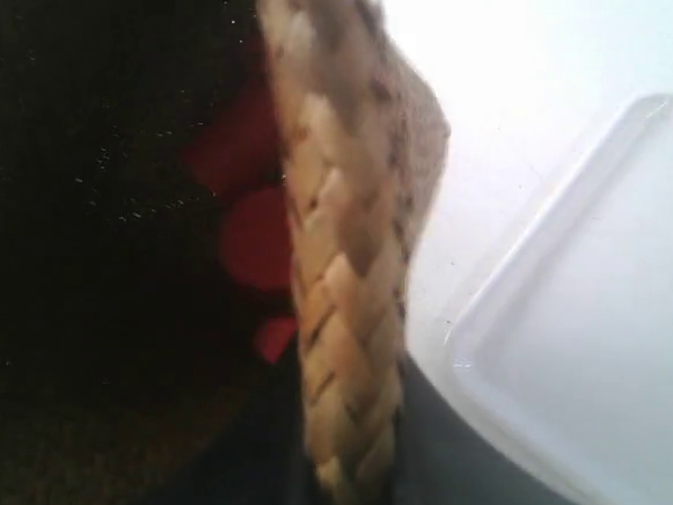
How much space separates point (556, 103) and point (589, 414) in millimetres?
233

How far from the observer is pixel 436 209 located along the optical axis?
41.2cm

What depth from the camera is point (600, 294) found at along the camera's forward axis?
0.36 metres

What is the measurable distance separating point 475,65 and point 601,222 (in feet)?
0.56

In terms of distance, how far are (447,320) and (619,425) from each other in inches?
4.40

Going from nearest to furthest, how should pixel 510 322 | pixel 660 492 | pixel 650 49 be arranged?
pixel 660 492, pixel 510 322, pixel 650 49

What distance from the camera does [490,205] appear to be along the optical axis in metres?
0.41

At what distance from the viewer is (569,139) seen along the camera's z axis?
0.42 metres

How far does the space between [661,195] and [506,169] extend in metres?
0.10

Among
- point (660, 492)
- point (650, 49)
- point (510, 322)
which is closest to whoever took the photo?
point (660, 492)

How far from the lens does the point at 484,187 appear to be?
16.28 inches

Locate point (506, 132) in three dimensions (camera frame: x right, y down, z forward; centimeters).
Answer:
(13.0, -9.2, 43.3)

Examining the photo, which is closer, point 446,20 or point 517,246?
point 517,246

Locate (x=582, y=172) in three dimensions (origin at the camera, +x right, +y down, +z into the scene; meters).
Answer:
(0.175, -0.058, 0.407)

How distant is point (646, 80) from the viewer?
436mm

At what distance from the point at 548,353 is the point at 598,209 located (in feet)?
0.37

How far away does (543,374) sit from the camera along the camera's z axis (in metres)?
0.35

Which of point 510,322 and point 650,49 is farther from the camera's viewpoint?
point 650,49

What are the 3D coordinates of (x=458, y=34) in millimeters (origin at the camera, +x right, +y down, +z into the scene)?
(105, -188, 487)

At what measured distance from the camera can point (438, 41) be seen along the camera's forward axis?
48.7cm

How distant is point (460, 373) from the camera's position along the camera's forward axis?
0.36 m

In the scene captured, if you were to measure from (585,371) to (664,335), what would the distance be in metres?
0.05

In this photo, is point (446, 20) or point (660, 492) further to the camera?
point (446, 20)
